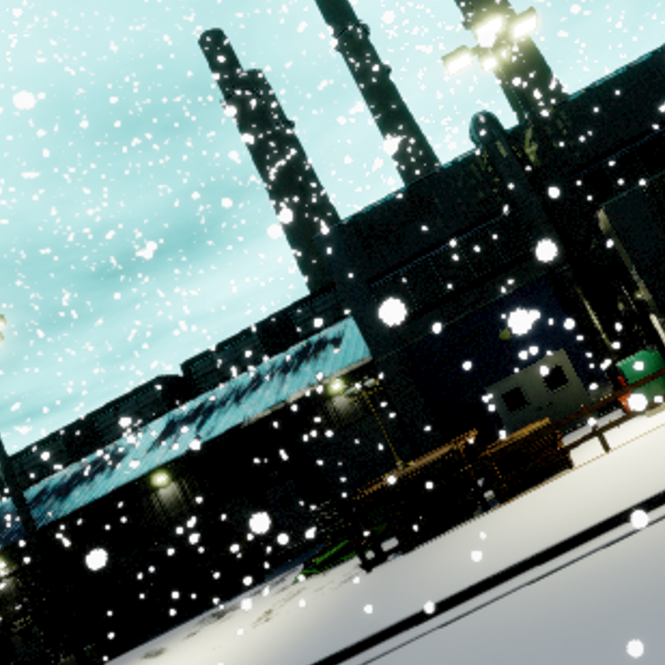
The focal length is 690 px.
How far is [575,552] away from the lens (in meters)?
10.3

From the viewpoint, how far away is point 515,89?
15302 mm

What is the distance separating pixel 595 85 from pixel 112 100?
1682cm

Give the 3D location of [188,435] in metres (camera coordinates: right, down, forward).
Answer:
(-5.52, 4.03, 29.64)

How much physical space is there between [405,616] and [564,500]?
390 cm

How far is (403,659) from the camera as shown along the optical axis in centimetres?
1032

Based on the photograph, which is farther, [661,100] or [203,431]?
[203,431]

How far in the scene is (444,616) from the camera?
1090 cm

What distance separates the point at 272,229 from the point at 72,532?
32.0 meters

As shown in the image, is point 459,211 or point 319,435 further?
point 319,435

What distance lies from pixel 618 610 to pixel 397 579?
7048mm

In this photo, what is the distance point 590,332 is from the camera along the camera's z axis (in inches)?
832

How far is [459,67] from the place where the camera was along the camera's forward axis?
16008 mm

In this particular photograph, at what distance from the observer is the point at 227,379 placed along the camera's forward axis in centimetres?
3730

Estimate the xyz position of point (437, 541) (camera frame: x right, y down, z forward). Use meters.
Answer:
(2.51, 4.68, 15.84)

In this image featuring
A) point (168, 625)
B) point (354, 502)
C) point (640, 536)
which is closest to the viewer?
point (640, 536)

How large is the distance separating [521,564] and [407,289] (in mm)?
14451

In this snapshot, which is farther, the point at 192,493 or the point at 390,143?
the point at 192,493

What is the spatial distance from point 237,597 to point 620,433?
51.9ft

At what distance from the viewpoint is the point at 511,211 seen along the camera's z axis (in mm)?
23119

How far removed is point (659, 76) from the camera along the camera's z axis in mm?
21598

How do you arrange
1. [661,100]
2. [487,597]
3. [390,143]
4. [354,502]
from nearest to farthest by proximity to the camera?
[390,143] → [487,597] → [354,502] → [661,100]

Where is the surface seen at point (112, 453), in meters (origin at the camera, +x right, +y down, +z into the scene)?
(-9.66, 5.34, 34.25)
